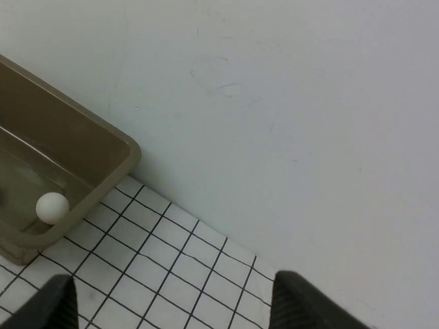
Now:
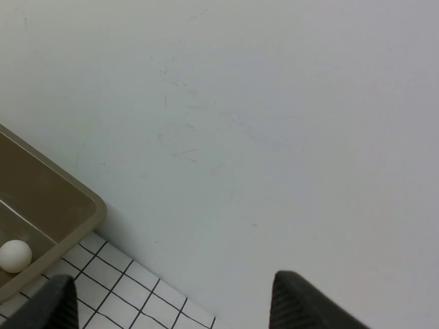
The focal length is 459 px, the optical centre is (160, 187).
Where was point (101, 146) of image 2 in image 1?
[132, 87]
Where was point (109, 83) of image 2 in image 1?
[136, 18]
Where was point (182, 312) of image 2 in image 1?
[222, 251]
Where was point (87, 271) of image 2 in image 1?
[126, 215]
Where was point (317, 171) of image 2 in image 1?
[362, 98]
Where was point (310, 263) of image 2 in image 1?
[354, 195]
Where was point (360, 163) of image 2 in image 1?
[410, 85]
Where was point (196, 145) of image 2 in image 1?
[231, 79]
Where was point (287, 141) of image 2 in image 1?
[329, 67]
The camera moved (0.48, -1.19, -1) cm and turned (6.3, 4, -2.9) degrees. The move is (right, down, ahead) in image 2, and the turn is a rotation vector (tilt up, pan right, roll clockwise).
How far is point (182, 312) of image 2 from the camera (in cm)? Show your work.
Match in image 1: (222, 251)
Lens distortion: small
Corrected for the turn = (222, 251) rotated by (-6.3, -4, 2.9) degrees = (186, 305)
Parallax in y = 305 − 312 = -7 px, too small to triangulate
Depth ≈ 65.1 cm
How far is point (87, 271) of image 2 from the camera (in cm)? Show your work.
Match in image 1: (126, 215)
Lens distortion: small
Corrected for the turn = (126, 215) rotated by (-6.3, -4, 2.9) degrees = (90, 264)
Parallax in y = 264 − 271 = -7 px, too small to triangulate
Depth ≈ 63.6 cm
